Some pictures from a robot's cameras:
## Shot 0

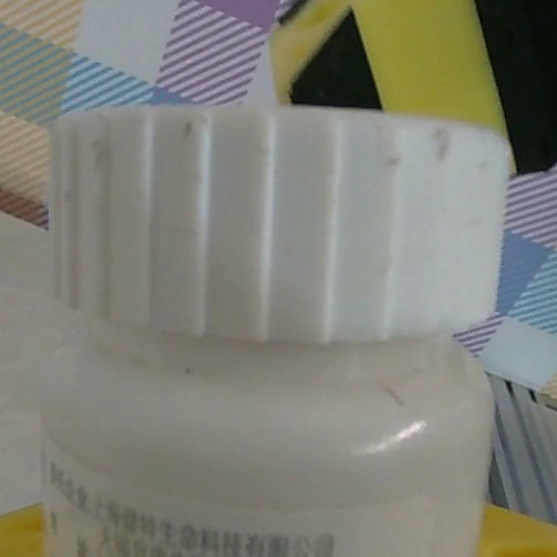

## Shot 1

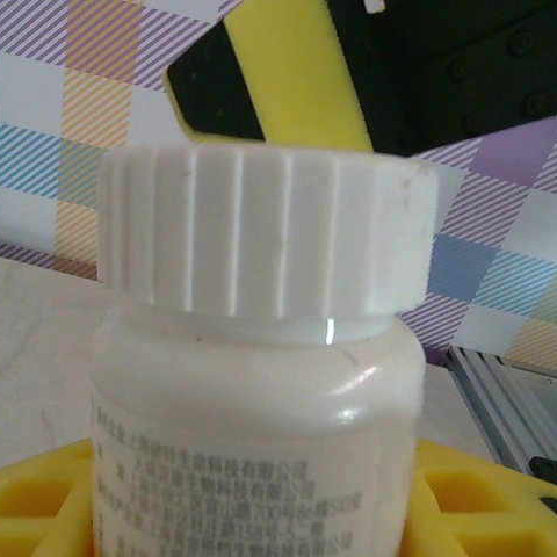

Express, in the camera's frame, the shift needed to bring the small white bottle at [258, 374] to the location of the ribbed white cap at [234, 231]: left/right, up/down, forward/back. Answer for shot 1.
0.1 in to the left, 0.6 in up, 0.1 in back.
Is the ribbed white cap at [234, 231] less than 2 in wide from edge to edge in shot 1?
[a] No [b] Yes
b
